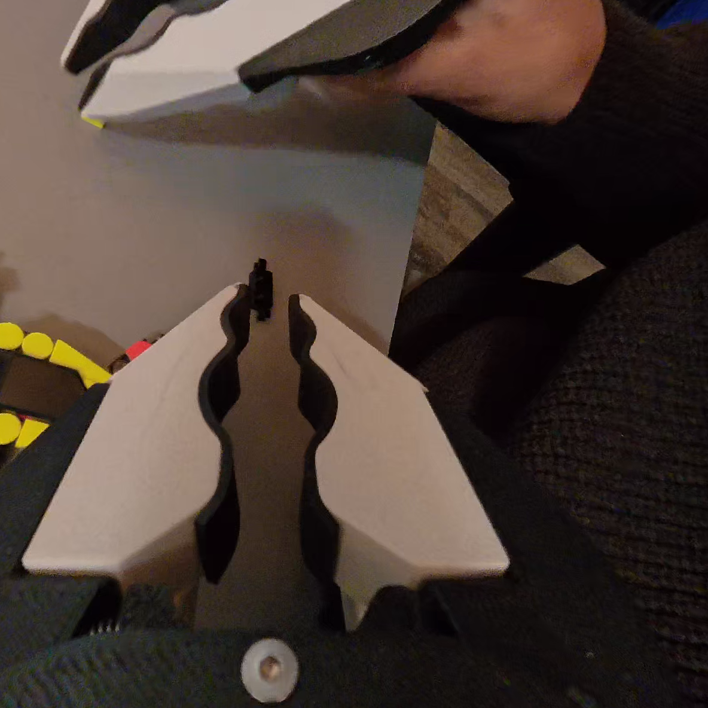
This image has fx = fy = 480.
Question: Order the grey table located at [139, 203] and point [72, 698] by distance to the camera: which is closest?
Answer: Looking at the grey table located at [139, 203] and point [72, 698], what sits nearer the lens is point [72, 698].

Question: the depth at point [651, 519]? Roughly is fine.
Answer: Point [651, 519] sits 0.15 meters from the camera.

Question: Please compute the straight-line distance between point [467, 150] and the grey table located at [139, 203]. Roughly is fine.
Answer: The vector from point [467, 150] to the grey table located at [139, 203] has a length of 1.86 meters.

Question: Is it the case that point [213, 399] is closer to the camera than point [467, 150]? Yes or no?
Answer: yes

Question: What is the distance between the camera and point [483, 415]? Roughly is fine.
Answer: The distance from the camera to point [483, 415] comes out to 0.20 meters.

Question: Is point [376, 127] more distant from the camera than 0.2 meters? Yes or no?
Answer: yes

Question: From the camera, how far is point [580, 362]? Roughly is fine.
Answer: The estimated depth of point [580, 362] from the camera is 0.19 meters.

